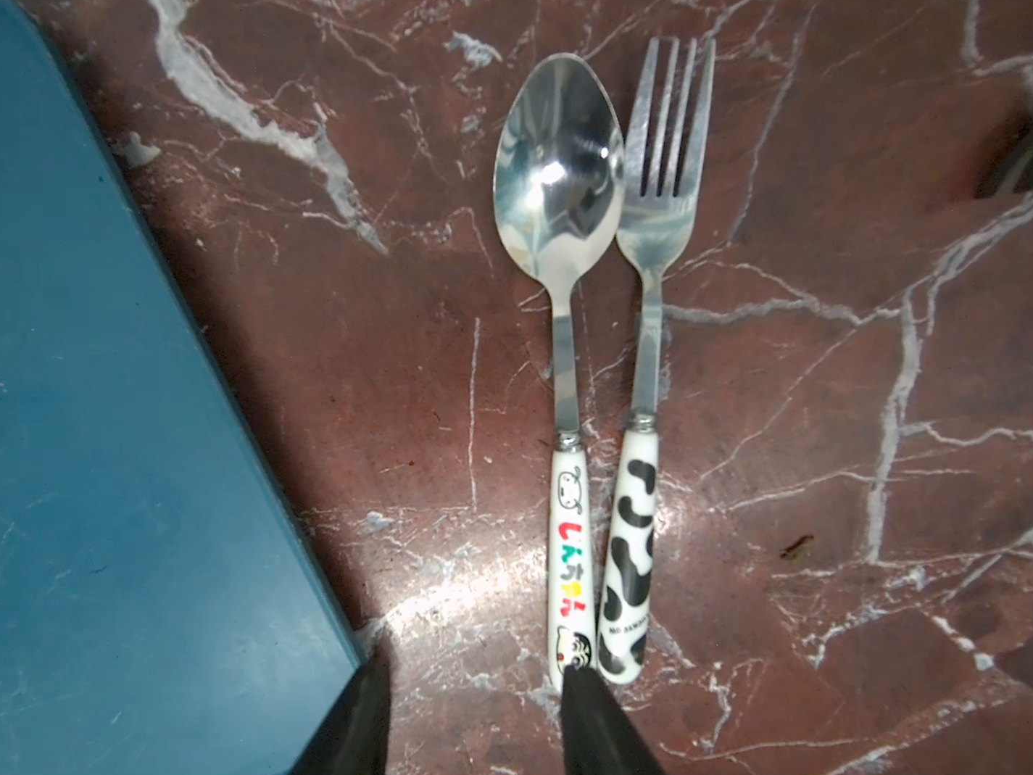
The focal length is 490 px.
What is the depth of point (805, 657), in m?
0.172
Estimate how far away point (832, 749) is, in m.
0.178
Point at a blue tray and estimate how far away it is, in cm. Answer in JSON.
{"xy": [75, 657], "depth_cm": 17.6}
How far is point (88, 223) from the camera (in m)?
0.149
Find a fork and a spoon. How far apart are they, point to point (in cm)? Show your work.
Fork: at (660, 188), depth: about 14.4 cm
Spoon: at (558, 167), depth: about 13.0 cm
Gap across the image: about 3.3 cm
Depth gap = 14.4 - 13.0 = 1.4 cm
Total distance = sqrt(gap across the image^2 + depth gap^2) = sqrt(3.3^2 + 1.4^2) = 3.6 cm
